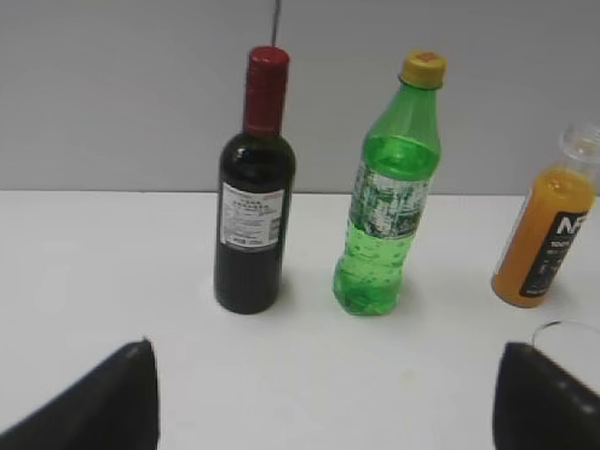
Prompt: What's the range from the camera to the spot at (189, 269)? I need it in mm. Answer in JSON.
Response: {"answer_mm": 557}

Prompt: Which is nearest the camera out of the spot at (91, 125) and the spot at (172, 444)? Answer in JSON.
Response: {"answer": "spot at (172, 444)"}

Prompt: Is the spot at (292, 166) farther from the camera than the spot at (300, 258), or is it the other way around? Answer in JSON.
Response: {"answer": "spot at (300, 258)"}

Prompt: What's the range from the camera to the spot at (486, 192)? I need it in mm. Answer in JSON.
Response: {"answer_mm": 713}

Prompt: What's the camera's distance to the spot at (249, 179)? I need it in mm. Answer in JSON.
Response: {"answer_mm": 438}

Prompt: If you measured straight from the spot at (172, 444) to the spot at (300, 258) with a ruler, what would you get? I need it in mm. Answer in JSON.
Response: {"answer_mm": 228}

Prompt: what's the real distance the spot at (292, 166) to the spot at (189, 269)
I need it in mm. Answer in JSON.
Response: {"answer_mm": 163}

